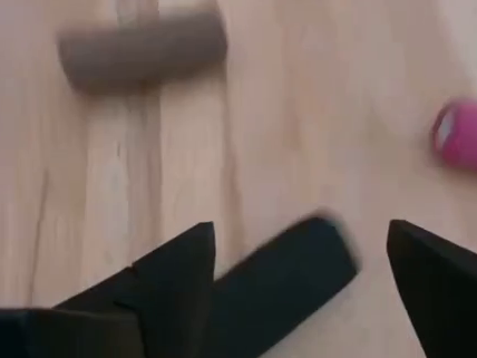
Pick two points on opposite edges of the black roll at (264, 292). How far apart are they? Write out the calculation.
Physical size ≈ 4.2 cm
Edge pixels: (241, 262), (293, 330)
Size in pixels = √((293 - 241)² + (330 - 262)²) = 86 px
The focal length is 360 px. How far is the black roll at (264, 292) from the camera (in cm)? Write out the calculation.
Distance = focal length · physical size / size in pixels = 360 · 4.2 / 86 = 17.6 cm
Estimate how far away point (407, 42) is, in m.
0.283
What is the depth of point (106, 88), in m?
0.248
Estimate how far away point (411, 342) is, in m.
0.201
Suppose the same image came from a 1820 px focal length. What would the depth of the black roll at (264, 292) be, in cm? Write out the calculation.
Distance = focal length · physical size / size in pixels = 1820 · 4.2 / 86 = 88.9 cm
